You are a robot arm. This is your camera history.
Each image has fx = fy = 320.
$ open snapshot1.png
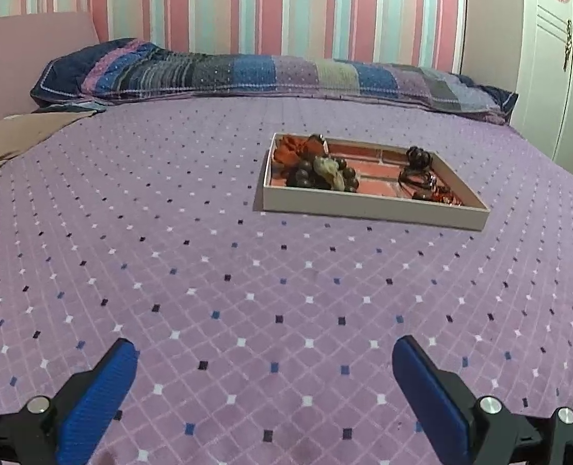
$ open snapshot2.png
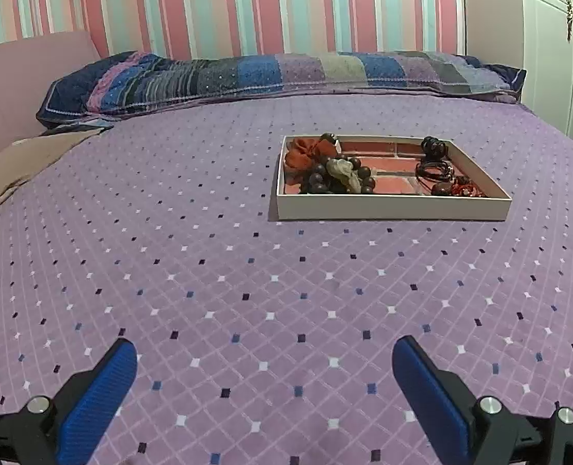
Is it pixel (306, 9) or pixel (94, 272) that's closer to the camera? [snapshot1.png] pixel (94, 272)
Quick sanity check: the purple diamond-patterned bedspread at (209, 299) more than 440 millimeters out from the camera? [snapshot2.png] no
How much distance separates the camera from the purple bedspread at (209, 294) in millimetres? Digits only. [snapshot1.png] 275
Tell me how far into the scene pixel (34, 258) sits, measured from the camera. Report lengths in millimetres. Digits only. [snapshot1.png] 288
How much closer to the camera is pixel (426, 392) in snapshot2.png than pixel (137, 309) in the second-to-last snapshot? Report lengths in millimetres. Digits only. 167
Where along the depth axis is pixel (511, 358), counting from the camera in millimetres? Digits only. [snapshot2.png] 201
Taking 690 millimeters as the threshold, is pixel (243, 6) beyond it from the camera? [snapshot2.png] yes
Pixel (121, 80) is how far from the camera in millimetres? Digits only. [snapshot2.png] 1179
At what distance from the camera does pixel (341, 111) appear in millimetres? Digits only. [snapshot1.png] 967
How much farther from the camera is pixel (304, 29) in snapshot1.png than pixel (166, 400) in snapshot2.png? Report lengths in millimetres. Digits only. 1339
